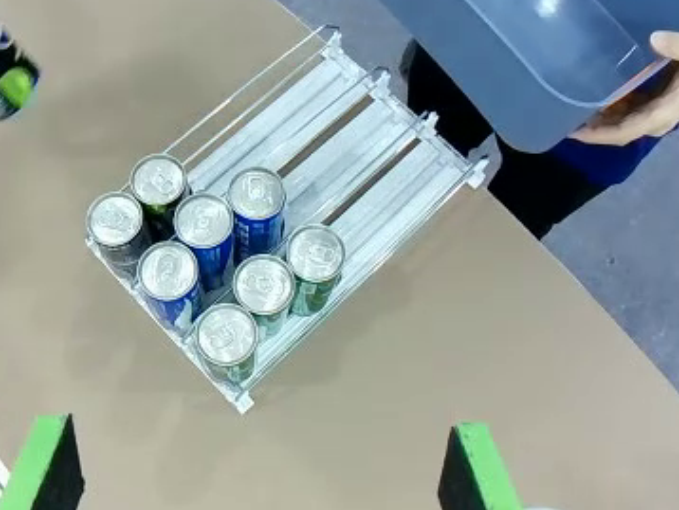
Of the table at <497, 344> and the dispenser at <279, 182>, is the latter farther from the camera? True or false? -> false
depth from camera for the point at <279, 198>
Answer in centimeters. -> About 59.1cm from the camera.
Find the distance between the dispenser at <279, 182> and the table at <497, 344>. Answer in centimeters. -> Best guess: 30.2cm.
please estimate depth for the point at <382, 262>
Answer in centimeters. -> Roughly 73.0cm from the viewpoint.
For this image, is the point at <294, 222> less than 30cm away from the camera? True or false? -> false
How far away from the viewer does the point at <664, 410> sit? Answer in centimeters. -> About 72.2cm.
